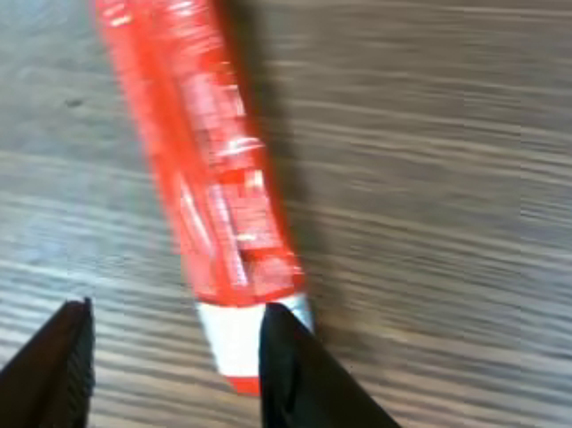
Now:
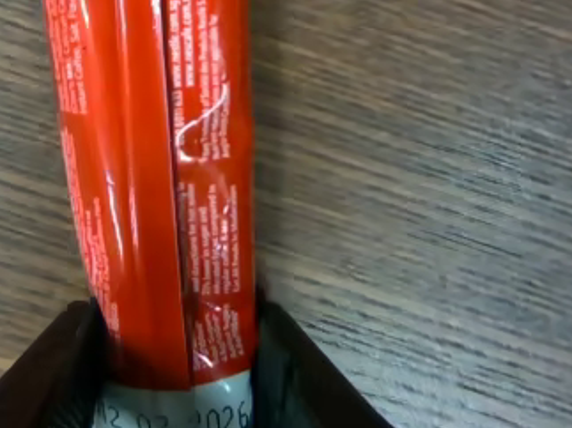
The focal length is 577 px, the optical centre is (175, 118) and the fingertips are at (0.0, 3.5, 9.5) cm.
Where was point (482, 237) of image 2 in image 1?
[461, 170]
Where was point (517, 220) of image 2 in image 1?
[484, 152]
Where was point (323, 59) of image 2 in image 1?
[304, 65]
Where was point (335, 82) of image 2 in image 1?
[317, 79]
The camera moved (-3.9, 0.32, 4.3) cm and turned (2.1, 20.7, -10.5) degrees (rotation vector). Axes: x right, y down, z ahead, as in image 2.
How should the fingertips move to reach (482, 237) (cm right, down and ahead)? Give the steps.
Same point in image 1: (461, 170)
Lens distortion: small
Corrected for the turn = (461, 170) rotated by (-2.1, -20.7, 10.5) degrees = (220, 214)
Disparity in x = 220 - 482 = -262 px
Pixels from centre = 220 - 175 = 45 px
Depth = (focal length * move right - pixels from centre * move ahead) / disparity = (577 * (-3.9) - 45 * 4.3) / (-262) = (-2250.3 - 193.5) / (-262) = -2443.8 / (-262) = 9.3 cm
Right of the camera = (x - centre x) * depth / focal length = (482 - 175) * 9.3 / 577 = 4.9 cm
Down from the camera = (y - centre y) * depth / focal length = (237 - 118) * 9.3 / 577 = 1.9 cm
From the fingertips = (right, down, depth) - fingertips = (4.9, 1.9, 9.3) - (0.0, 3.5, 9.5) = (4.9, -1.6, -0.2) cm
If I closed now, would that point be between the fingertips? no
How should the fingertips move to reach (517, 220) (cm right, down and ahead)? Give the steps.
Same point in image 1: (484, 152)
Lens distortion: small
Corrected for the turn = (484, 152) rotated by (-2.1, -20.7, 10.5) degrees = (241, 201)
Disparity in x = 241 - 517 = -276 px
Pixels from centre = 241 - 175 = 66 px
Depth = (focal length * move right - pixels from centre * move ahead) / disparity = (577 * (-3.9) - 66 * 4.3) / (-276) = (-2250.3 - 283.8) / (-276) = -2534.1 / (-276) = 9.2 cm
Right of the camera = (x - centre x) * depth / focal length = (517 - 175) * 9.2 / 577 = 5.5 cm
Down from the camera = (y - centre y) * depth / focal length = (220 - 118) * 9.2 / 577 = 1.6 cm
From the fingertips = (right, down, depth) - fingertips = (5.5, 1.6, 9.2) - (0.0, 3.5, 9.5) = (5.5, -1.9, -0.3) cm
If I closed now, would that point be between the fingertips? no
